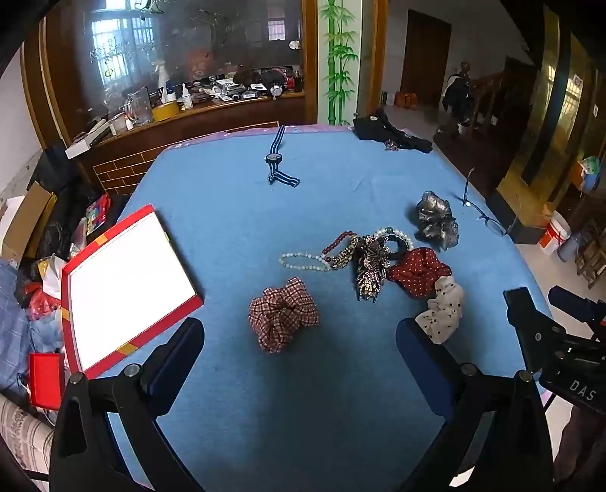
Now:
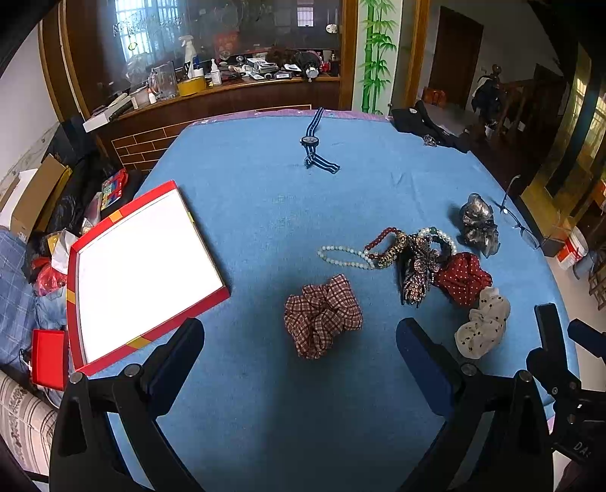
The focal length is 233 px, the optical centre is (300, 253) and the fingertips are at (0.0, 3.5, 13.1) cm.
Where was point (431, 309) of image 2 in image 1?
[388, 302]
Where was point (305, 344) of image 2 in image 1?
[265, 339]
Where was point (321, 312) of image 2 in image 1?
[279, 311]
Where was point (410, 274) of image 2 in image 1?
[362, 271]
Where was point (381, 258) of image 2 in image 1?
[334, 260]
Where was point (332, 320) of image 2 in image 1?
[289, 317]
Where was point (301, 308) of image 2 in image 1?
[262, 308]
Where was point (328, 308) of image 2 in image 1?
[285, 306]
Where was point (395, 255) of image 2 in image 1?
[348, 255]
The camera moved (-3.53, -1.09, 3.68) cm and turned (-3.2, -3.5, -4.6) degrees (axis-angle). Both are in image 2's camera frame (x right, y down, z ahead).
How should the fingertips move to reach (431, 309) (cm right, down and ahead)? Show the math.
Match in image 1: (388, 302)
Lens distortion: too large to triangulate
Depth ≈ 26.4 cm
Right of the camera ≈ 17.1 cm
Down from the camera ≈ 7.3 cm
From the fingertips = (right, down, depth) - fingertips = (17.1, 7.3, 26.4) - (0.0, 3.5, 13.1) = (17.1, 3.8, 13.3) cm
Between the fingers? no
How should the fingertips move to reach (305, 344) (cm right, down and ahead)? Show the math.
Match in image 1: (265, 339)
Lens distortion: too large to triangulate
Depth ≈ 21.6 cm
Right of the camera ≈ 0.5 cm
Down from the camera ≈ 8.9 cm
From the fingertips = (right, down, depth) - fingertips = (0.5, 8.9, 21.6) - (0.0, 3.5, 13.1) = (0.5, 5.4, 8.5) cm
Between the fingers? no
